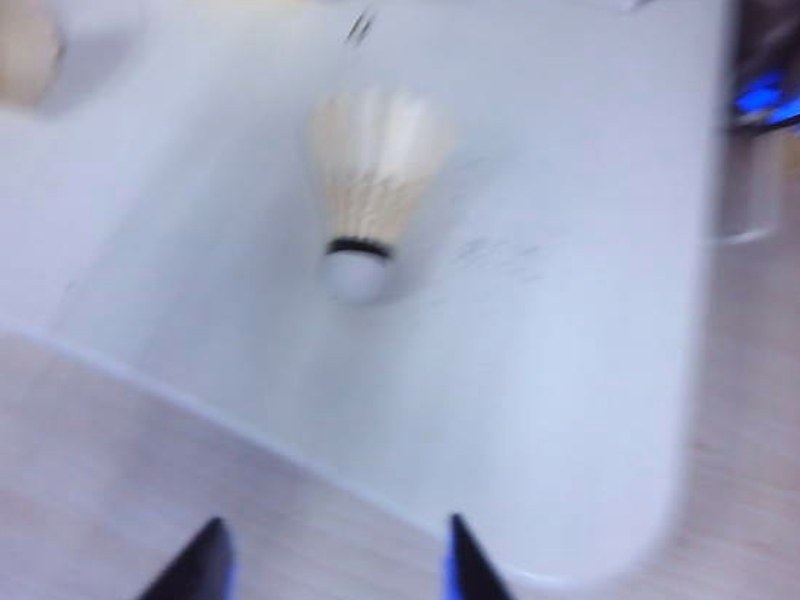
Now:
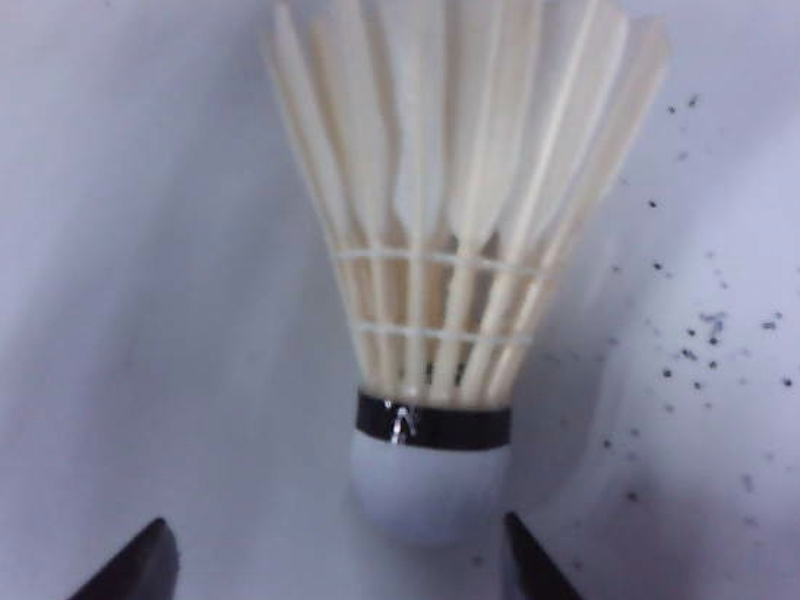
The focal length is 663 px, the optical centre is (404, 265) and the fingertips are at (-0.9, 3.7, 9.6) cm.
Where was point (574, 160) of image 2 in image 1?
[418, 158]
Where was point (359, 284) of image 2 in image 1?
[333, 196]
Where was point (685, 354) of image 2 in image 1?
[464, 253]
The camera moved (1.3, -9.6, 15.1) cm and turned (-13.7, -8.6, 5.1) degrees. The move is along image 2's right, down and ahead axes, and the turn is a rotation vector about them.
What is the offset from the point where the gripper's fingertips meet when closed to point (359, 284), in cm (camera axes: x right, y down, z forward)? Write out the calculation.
In image 1: (333, 196)
Lens distortion: small
With the camera's turn undone = (333, 196) rotated by (13.7, 8.6, -5.1) degrees = (419, 32)
Disparity in y = 32 - 284 = -252 px
Pixels from centre = 32 - 265 = -233 px
Depth = (focal length * move down - pixels from centre * move ahead) / disparity = (663 * (-9.6) - (-233) * 15.1) / (-252) = (-6364.8 - (-3518.3)) / (-252) = -2846.5 / (-252) = 11.3 cm
Right of the camera = (x - centre x) * depth / focal length = (359 - 404) * 11.3 / 663 = -0.8 cm
Down from the camera = (y - centre y) * depth / focal length = (284 - 265) * 11.3 / 663 = 0.3 cm
From the fingertips = (right, down, depth) - fingertips = (-0.8, 0.3, 11.3) - (-0.9, 3.7, 9.6) = (0.1, -3.4, 1.7) cm
Is that point where the fingertips would close? no
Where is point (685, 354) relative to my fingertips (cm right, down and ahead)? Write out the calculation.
In image 1: (464, 253)
Lens distortion: small
With the camera's turn undone = (464, 253) rotated by (13.7, 8.6, -5.1) degrees = (562, 78)
Disparity in y = 78 - 354 = -276 px
Pixels from centre = 78 - 265 = -187 px
Depth = (focal length * move down - pixels from centre * move ahead) / disparity = (663 * (-9.6) - (-187) * 15.1) / (-276) = (-6364.8 - (-2823.7)) / (-276) = -3541.1 / (-276) = 12.8 cm
Right of the camera = (x - centre x) * depth / focal length = (685 - 404) * 12.8 / 663 = 5.4 cm
Down from the camera = (y - centre y) * depth / focal length = (354 - 265) * 12.8 / 663 = 1.7 cm
From the fingertips = (right, down, depth) - fingertips = (5.4, 1.7, 12.8) - (-0.9, 3.7, 9.6) = (6.3, -2.0, 3.2) cm
Is that point where the fingertips would close? no
